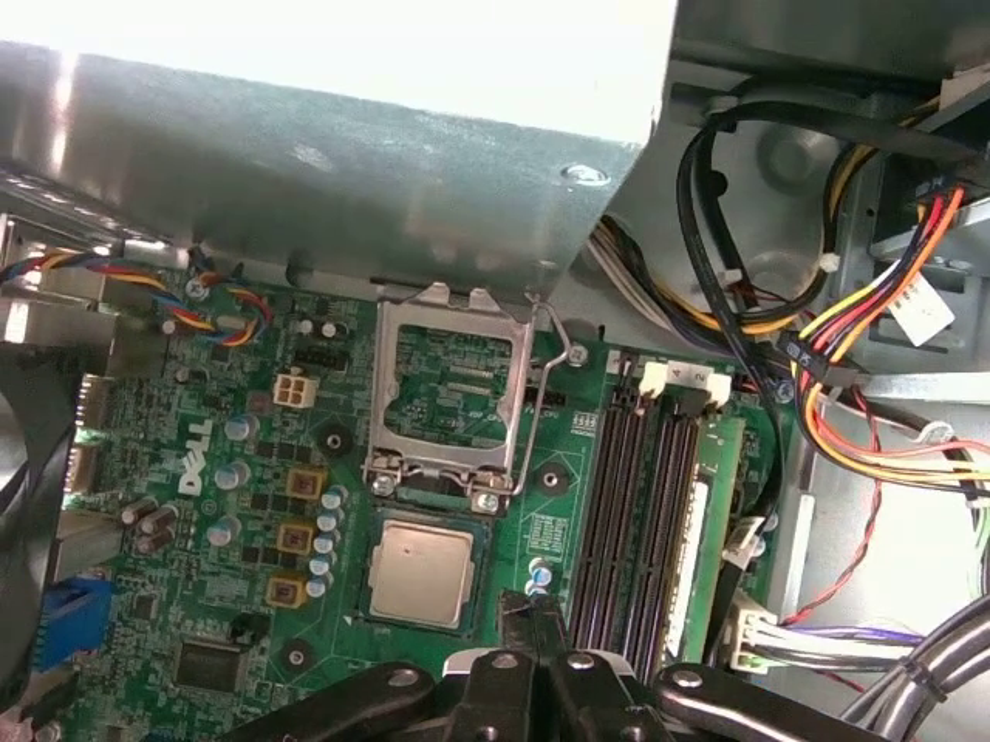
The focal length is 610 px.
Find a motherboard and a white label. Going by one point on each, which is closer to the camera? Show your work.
Motherboard: pixel (276, 571), depth ~ 20.9 cm
White label: pixel (919, 309), depth ~ 17.6 cm
Compare the depths: 17.6 < 20.9
Closer to the camera: white label
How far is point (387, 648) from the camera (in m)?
0.211
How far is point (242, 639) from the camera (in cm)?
20.7
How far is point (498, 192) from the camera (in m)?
0.098
